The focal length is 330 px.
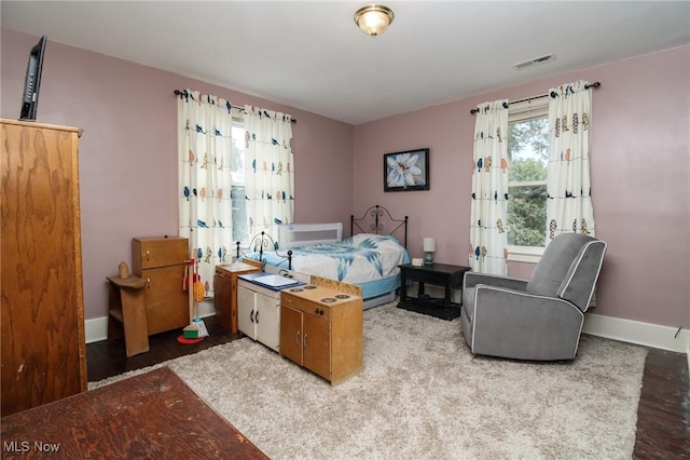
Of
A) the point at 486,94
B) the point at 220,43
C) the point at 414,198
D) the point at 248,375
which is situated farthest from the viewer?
the point at 414,198

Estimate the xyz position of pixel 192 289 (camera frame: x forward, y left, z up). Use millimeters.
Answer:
(3248, 1486, -583)

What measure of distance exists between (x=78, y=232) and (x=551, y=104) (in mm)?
4067

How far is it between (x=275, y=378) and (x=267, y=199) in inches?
94.1

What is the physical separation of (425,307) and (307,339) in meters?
2.00

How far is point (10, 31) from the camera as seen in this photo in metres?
2.65

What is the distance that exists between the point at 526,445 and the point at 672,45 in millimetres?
3455

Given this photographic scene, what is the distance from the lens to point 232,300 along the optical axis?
3.20m

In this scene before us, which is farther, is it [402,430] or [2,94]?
[2,94]

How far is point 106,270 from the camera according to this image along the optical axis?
10.2 ft

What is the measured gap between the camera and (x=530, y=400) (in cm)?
212

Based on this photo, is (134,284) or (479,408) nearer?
(479,408)

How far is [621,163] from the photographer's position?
10.3 ft

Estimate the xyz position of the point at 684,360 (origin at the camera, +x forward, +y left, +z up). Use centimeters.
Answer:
(270, -275, -105)

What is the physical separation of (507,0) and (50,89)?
12.0 ft

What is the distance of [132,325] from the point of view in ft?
9.09

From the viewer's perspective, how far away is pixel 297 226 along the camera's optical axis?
4430 millimetres

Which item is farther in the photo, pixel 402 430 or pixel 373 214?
pixel 373 214

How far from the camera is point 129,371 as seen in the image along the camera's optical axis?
8.06 ft

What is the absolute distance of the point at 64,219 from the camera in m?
1.42

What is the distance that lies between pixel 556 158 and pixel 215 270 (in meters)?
3.75

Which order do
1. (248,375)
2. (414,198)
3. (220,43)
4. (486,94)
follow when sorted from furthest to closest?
(414,198)
(486,94)
(220,43)
(248,375)

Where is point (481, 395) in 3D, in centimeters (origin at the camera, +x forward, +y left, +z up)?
(216, -88, -107)
